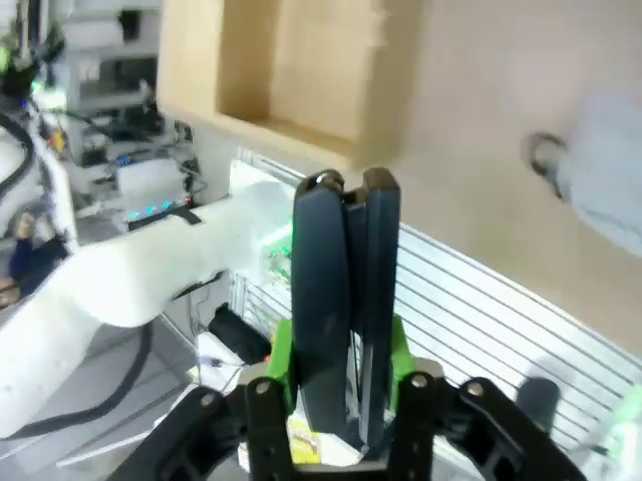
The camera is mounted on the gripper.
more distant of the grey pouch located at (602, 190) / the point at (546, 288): point at (546, 288)
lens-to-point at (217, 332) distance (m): 0.836
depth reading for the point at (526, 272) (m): 0.302
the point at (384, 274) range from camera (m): 0.112
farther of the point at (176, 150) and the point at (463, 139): point at (176, 150)
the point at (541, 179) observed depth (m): 0.268
